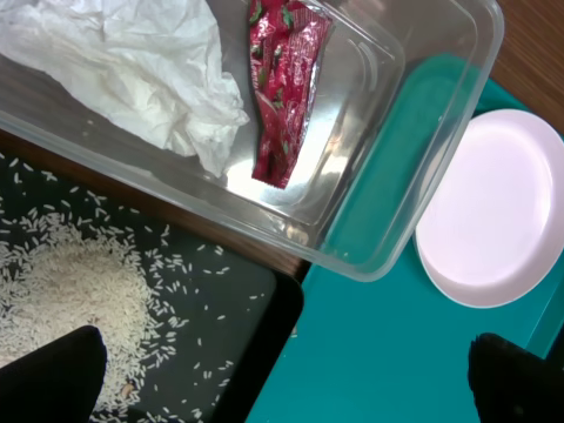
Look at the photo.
For the fingertips to meet the red wrapper near (289, 33), what sideways, vertical and forward/back shift is required? No need to be exact.
right: 1mm; up: 68mm; forward: 213mm

How far ahead of the fingertips, along the gripper's axis, is the white tissue near (129, 52)? No need to be exact.
181mm

Is the white tissue near (129, 52) further left than the gripper is? Answer yes or no.
yes

